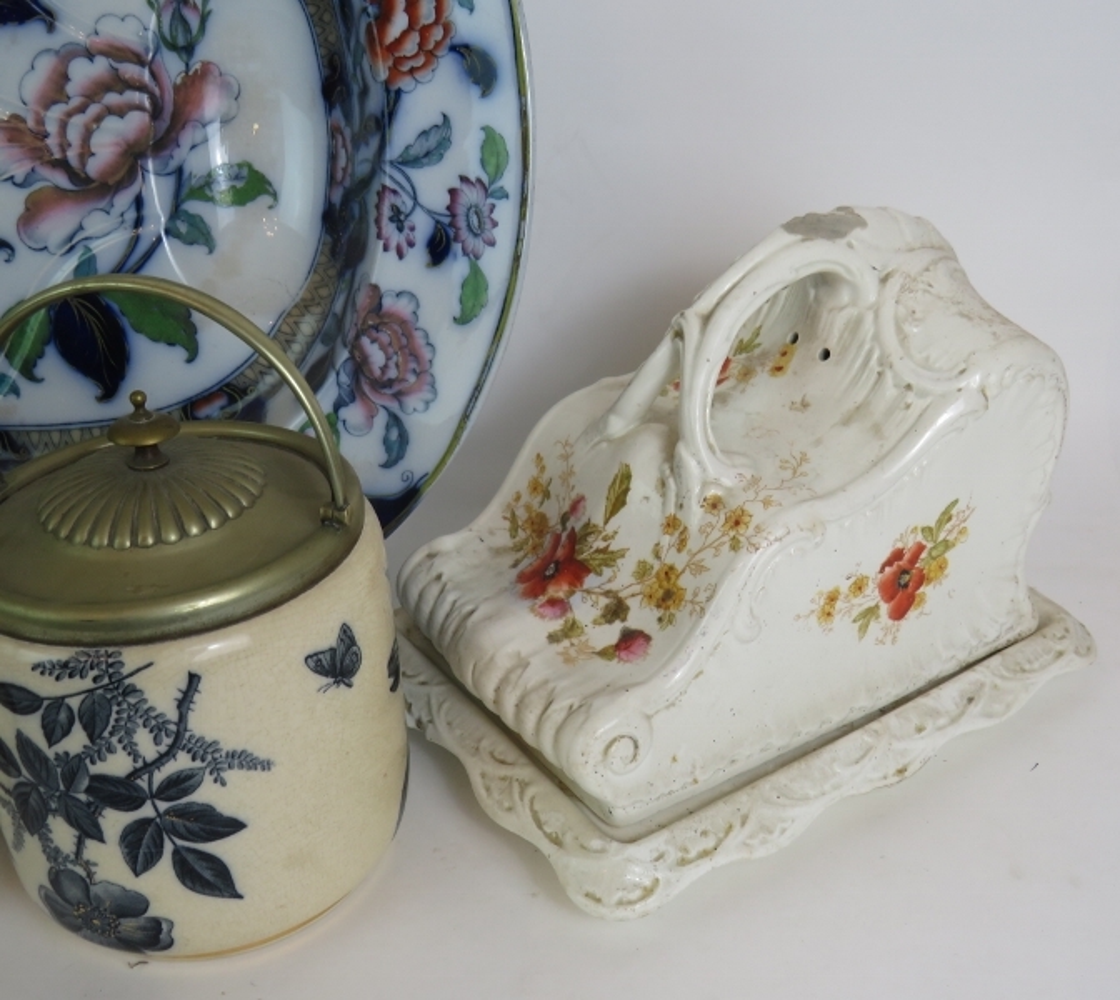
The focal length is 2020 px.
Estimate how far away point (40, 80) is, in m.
0.743
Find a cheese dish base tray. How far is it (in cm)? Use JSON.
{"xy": [737, 810], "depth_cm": 67.6}
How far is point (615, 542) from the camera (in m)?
0.698
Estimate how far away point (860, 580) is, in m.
0.688
